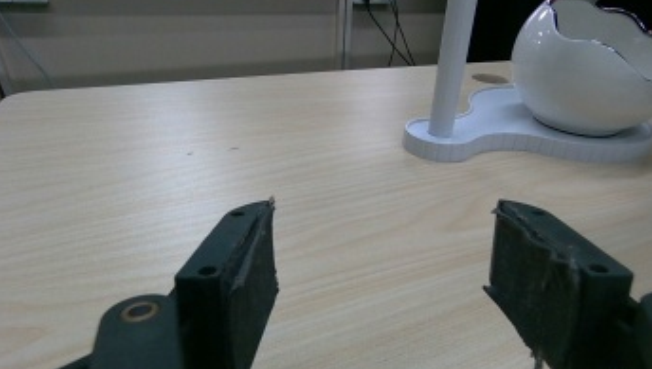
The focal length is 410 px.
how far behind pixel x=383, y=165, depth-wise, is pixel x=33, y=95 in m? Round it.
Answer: 0.12 m.
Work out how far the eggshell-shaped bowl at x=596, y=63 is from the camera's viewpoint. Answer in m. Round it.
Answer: 0.29 m.
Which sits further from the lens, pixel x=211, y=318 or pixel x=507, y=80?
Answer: Pixel x=507, y=80.
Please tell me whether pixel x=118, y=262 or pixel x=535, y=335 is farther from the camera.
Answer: Pixel x=118, y=262.
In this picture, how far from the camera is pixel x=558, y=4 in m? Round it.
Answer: 0.34 m.
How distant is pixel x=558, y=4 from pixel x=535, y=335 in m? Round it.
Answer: 0.36 m.
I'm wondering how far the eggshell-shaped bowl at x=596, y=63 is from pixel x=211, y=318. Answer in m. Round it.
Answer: 0.33 m.
